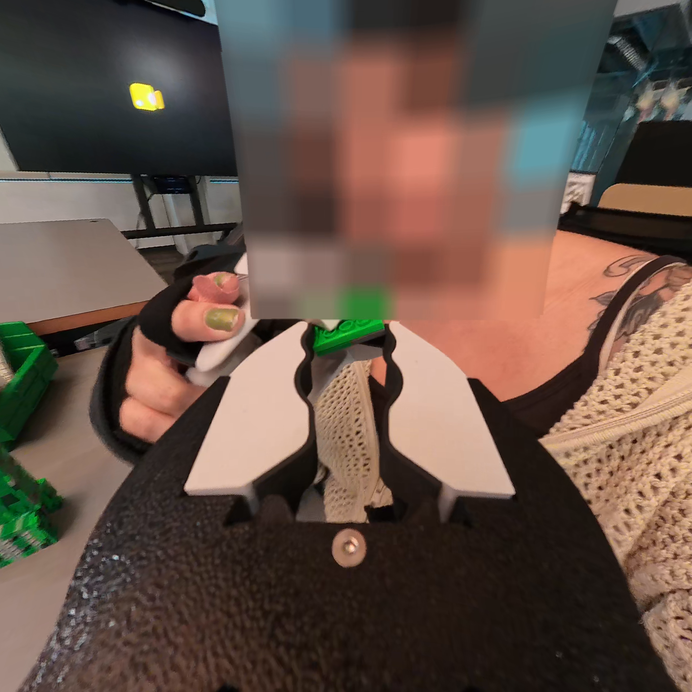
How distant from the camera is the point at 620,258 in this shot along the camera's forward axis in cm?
27.4

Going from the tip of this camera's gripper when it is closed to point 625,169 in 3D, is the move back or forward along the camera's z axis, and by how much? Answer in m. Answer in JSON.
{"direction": "forward", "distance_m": 1.139}

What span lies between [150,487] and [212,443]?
1.5 cm

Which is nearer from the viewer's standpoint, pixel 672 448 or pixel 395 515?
pixel 672 448

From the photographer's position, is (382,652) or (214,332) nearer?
(382,652)

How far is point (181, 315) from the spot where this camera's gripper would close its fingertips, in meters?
0.073

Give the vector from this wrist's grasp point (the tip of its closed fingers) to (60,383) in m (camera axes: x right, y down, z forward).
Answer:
(-0.571, 0.084, 0.436)

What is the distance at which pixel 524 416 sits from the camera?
27.6 centimetres

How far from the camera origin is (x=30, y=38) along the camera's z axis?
162.6 cm

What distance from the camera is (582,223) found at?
3.625 ft

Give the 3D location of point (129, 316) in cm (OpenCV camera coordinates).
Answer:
(-52.3, -7.2, 70.3)

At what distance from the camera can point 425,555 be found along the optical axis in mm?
49

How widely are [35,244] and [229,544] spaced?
1545 millimetres

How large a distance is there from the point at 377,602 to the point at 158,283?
0.960 meters

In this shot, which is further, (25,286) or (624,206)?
(624,206)

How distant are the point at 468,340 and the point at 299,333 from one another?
0.812ft

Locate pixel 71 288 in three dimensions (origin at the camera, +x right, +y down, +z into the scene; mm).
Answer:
(-707, -148, 748)

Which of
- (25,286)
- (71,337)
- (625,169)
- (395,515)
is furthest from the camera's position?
(625,169)

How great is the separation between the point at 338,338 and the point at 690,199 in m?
1.841

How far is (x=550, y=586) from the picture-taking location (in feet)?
0.149

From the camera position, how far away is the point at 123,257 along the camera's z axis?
3.257ft

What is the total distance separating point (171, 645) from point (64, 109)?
2.907 m

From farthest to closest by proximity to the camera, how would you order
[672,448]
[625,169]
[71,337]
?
[625,169], [71,337], [672,448]

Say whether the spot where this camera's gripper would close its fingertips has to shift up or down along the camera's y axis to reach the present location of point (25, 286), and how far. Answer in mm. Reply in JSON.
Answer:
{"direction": "up", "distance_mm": 143}

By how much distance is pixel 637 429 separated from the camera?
20.8 cm

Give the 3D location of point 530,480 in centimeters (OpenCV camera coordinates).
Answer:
(4.1, 3.0, 6.4)

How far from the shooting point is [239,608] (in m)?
0.043
